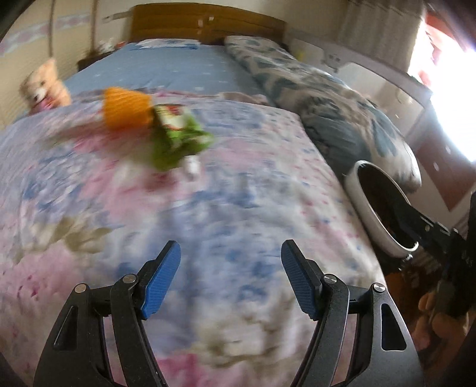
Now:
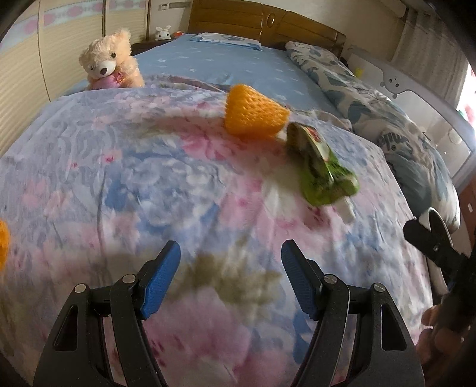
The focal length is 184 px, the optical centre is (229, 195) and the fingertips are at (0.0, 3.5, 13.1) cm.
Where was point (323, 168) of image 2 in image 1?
[167, 135]
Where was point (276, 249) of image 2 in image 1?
[112, 210]
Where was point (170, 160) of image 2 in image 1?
[63, 159]
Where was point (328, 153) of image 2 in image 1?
[187, 122]
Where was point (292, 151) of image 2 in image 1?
[159, 130]
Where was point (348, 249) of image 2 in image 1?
[194, 207]
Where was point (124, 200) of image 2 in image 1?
[33, 192]
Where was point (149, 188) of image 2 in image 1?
[46, 181]
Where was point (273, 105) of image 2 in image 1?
[133, 96]
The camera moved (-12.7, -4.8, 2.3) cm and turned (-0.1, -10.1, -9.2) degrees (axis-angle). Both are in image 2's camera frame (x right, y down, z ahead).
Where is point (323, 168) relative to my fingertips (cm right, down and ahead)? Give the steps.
In image 1: (167, 135)
Lens distortion: too large to triangulate
Depth by eye ≈ 18.3 cm
Right of the camera ≈ 10.4 cm
Down from the camera ≈ -3.0 cm
Offset = (right, down, depth) − fingertips = (10.4, -3.0, 18.3) − (0.0, 3.5, 13.1) = (10.4, -6.5, 5.2) cm
Would the fingertips close on that exact spot? no
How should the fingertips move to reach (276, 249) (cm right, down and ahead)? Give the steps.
In image 1: (112, 210)
Lens distortion: too large to triangulate
Depth by eye ≈ 14.8 cm
Right of the camera ≈ 4.0 cm
Down from the camera ≈ 4.5 cm
Offset = (right, down, depth) − fingertips = (4.0, 4.5, 14.8) − (0.0, 3.5, 13.1) = (4.0, 1.0, 1.7) cm
Would the fingertips close on that exact spot? maybe
